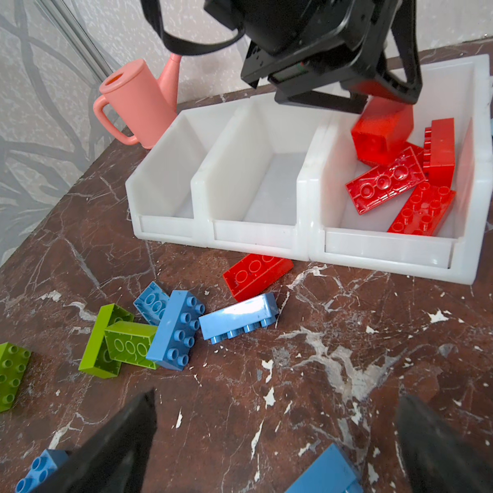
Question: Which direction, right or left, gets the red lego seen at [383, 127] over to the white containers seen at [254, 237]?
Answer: Left

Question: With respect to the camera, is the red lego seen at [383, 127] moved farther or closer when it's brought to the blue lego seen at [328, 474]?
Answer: Closer

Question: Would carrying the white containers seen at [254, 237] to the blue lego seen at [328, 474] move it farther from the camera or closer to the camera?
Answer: Closer

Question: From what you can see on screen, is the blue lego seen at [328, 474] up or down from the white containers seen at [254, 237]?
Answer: Down

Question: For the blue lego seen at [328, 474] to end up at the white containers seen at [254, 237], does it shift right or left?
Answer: Left

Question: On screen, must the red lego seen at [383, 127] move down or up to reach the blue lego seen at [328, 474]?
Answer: Down

